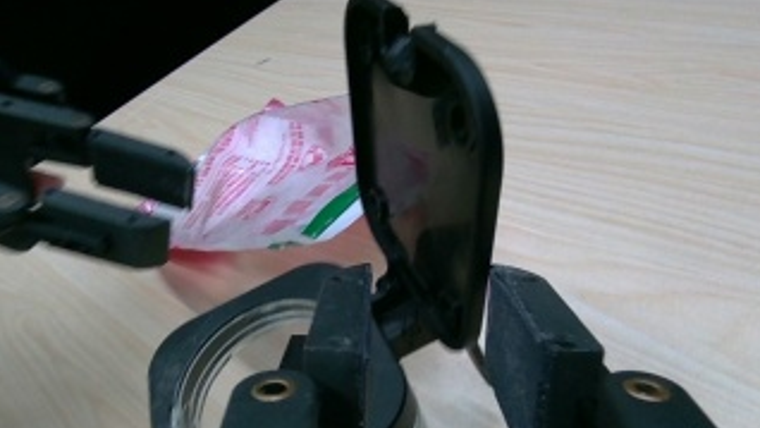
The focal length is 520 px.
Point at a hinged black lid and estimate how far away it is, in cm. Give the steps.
Position in the image: (424, 168)
Edges: (416, 26), (447, 345)
Size in the image = √((447 − 416)² + (345 − 26)²) = 321 px
True size ≈ 6.7 cm
Depth = focal length × true size ÷ size in the image = 520 × 6.7 ÷ 321 = 10.9 cm
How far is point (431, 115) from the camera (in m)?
0.105
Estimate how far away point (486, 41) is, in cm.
42.3
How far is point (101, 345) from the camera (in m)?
0.300
